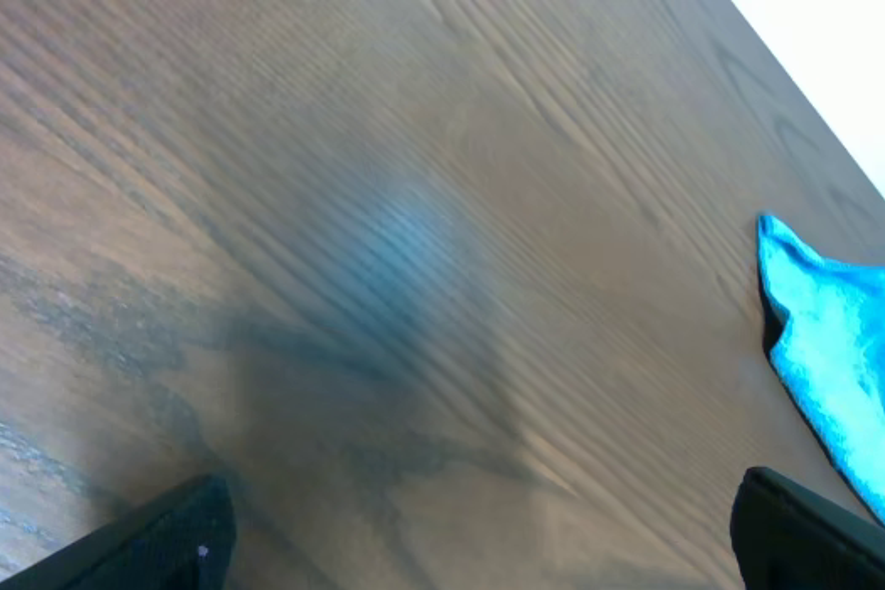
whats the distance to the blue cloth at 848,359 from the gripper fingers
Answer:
43.8 cm
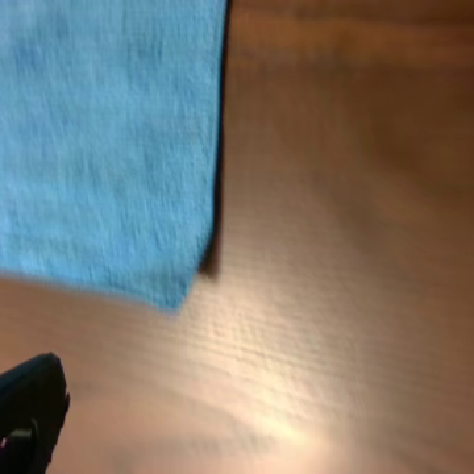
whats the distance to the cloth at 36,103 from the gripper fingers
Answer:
21.3 cm
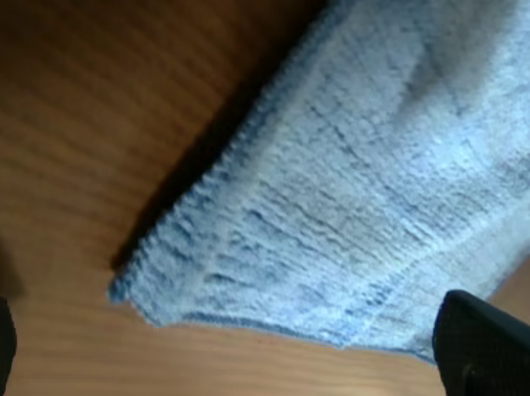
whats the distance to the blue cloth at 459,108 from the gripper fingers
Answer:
10.0 cm
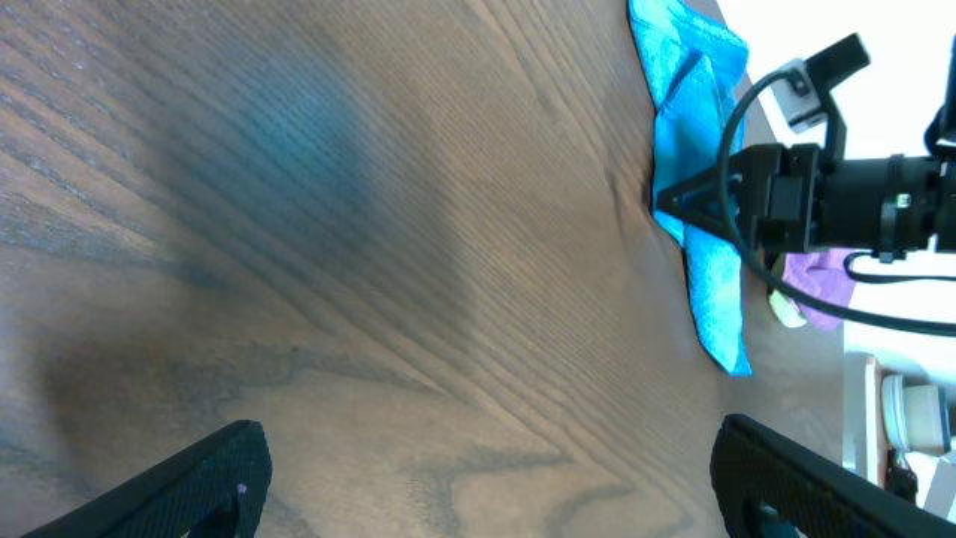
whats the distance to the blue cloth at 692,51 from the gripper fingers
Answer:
42.0 cm
